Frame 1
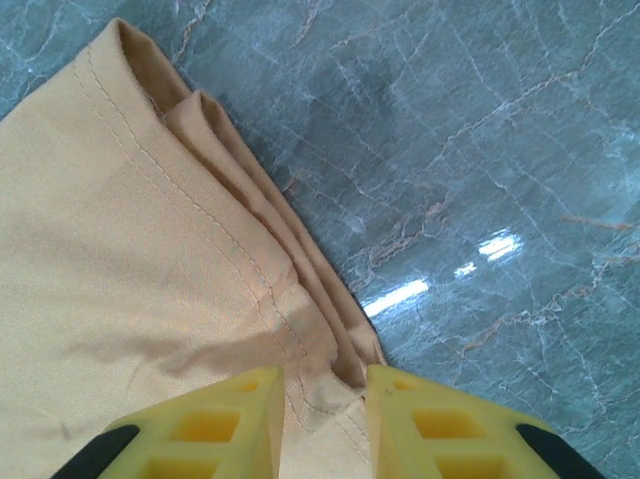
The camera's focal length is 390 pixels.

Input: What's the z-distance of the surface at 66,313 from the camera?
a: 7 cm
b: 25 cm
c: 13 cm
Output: c
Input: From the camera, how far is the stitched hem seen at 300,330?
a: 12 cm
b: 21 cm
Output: a
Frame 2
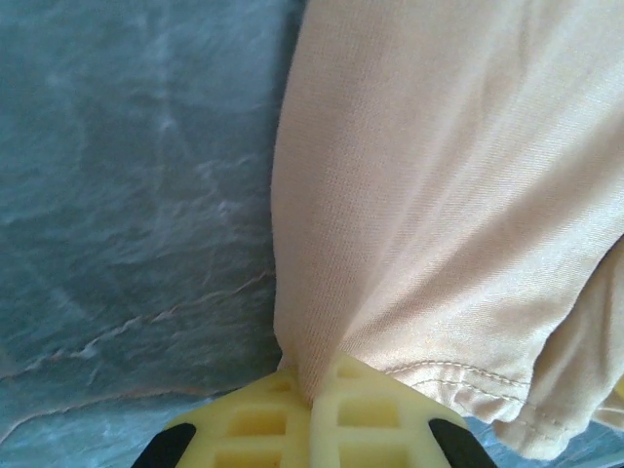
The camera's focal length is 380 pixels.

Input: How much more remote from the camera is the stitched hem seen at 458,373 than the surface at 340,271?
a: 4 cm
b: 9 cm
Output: a
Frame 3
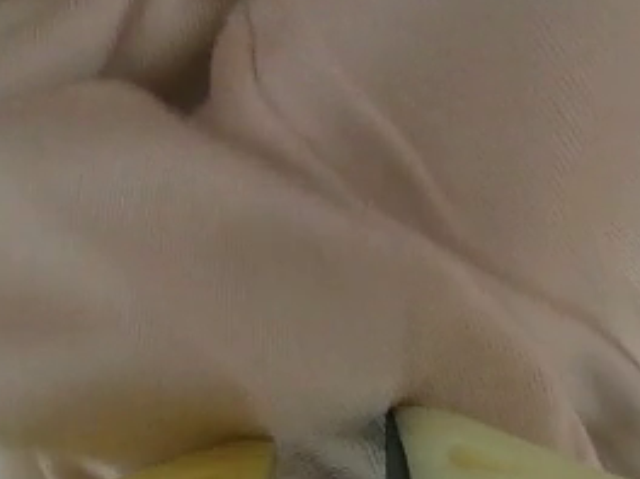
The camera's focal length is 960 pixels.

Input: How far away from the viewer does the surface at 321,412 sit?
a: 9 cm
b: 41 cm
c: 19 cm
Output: a
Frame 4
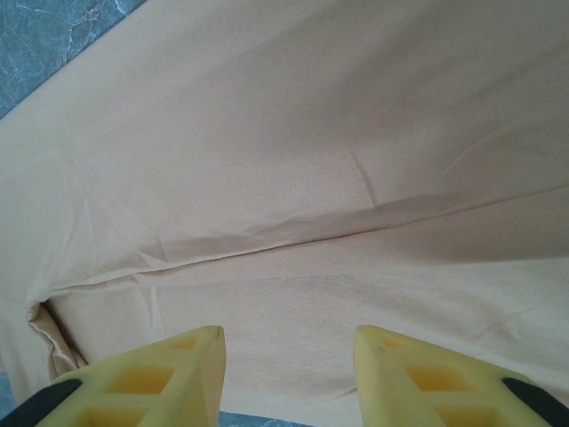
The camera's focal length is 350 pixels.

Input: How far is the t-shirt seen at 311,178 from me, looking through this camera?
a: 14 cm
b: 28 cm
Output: a
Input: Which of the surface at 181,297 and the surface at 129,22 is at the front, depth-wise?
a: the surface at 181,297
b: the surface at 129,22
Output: b
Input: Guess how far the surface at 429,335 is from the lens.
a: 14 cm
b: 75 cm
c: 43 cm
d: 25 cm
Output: a
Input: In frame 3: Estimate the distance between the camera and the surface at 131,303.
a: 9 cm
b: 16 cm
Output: a
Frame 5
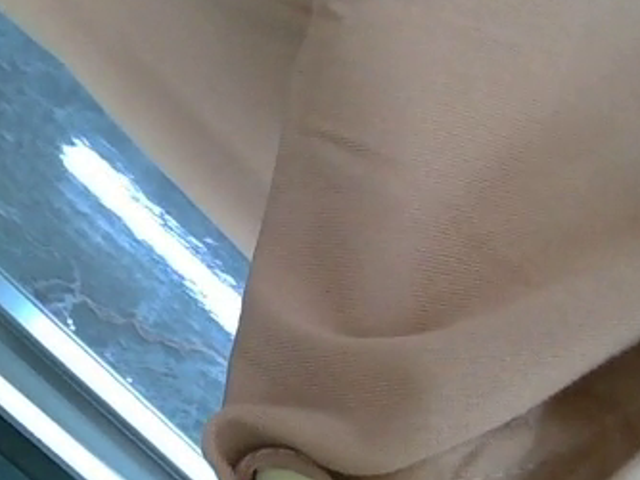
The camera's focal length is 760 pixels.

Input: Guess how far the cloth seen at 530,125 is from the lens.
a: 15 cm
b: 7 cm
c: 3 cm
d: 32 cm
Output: a
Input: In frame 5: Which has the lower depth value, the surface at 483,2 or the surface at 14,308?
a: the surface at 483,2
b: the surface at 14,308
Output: a
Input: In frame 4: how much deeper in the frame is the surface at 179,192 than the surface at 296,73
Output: 5 cm.
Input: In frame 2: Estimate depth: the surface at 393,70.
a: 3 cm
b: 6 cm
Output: b
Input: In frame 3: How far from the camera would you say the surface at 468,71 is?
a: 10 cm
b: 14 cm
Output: a
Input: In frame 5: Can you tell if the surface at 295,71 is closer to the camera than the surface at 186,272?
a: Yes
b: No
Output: a
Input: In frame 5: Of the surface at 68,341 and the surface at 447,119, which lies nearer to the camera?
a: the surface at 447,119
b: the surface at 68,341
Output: a
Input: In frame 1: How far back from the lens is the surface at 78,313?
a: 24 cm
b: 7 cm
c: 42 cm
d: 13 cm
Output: d
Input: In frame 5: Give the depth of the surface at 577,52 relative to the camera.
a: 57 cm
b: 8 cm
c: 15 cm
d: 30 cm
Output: c
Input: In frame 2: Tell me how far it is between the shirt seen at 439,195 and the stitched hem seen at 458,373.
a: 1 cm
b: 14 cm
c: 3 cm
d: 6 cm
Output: d
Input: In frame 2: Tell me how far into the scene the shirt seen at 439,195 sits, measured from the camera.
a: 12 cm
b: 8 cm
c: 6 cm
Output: b
